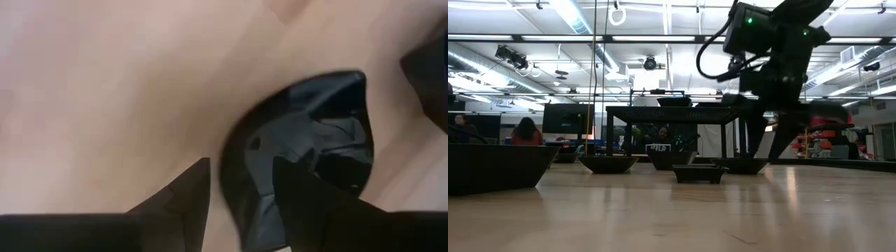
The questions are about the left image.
[INFO] jaws-to-glossy plate near [308, 162] translation: 3.2 cm right; 0.0 cm up; 0.3 cm forward
